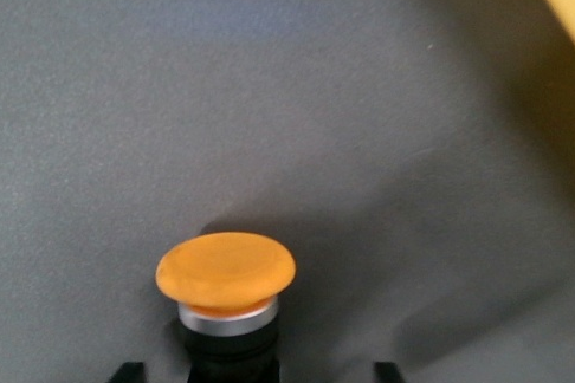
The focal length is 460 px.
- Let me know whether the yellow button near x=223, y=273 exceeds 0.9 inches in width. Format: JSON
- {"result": true}
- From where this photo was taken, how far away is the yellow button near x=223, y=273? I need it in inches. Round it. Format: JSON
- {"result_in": 5}
